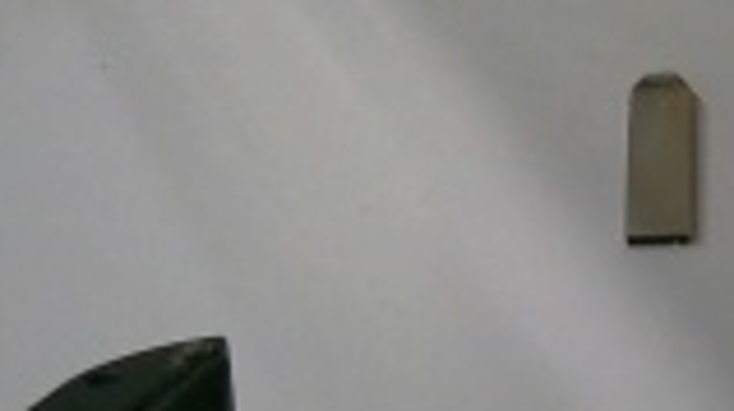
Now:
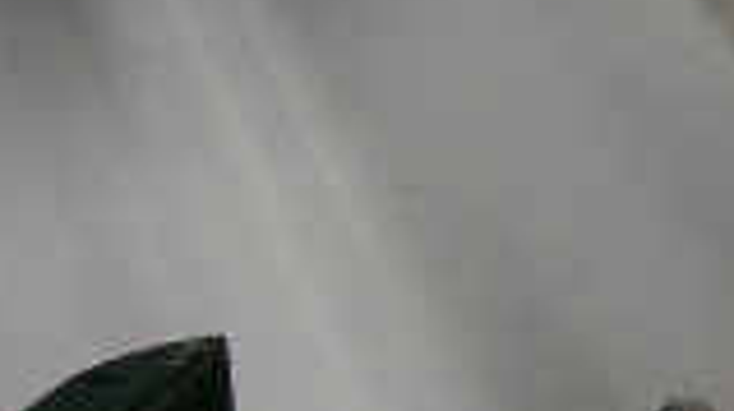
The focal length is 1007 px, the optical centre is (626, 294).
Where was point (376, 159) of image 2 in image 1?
out of view
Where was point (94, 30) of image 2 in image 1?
out of view
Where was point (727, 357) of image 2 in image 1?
[696, 44]
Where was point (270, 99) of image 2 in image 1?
out of view
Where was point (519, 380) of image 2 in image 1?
[510, 80]
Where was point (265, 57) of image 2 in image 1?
out of view
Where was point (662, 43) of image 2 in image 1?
out of view
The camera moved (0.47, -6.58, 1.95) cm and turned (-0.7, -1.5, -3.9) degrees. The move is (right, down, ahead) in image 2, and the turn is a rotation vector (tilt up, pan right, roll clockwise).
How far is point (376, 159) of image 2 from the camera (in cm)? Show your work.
Match in image 1: out of view, so can't triangulate
Depth: about 22.2 cm
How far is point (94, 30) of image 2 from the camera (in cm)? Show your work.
Match in image 1: out of view, so can't triangulate
Depth: about 25.3 cm
